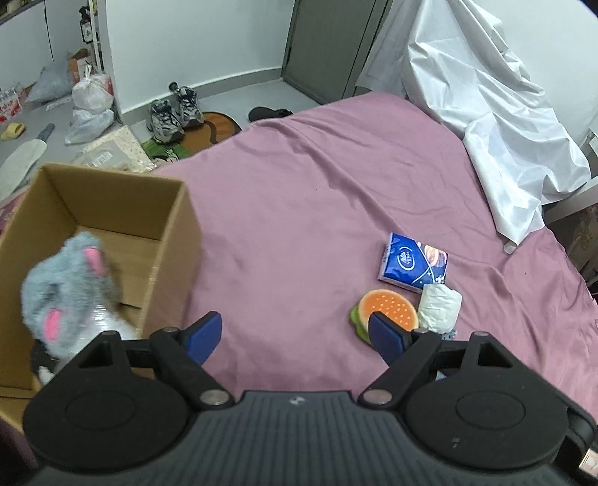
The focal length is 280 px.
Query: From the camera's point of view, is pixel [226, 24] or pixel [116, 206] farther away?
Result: Pixel [226, 24]
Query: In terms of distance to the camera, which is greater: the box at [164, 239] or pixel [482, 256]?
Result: Pixel [482, 256]
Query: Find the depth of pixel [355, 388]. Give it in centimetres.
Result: 21.1 centimeters
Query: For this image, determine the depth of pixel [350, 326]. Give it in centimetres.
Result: 24.0 centimeters
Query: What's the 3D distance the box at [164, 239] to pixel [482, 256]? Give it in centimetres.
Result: 35.9 centimeters
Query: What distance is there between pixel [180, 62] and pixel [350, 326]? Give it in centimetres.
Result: 125.0 centimeters
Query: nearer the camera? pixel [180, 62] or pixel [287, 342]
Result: Pixel [287, 342]
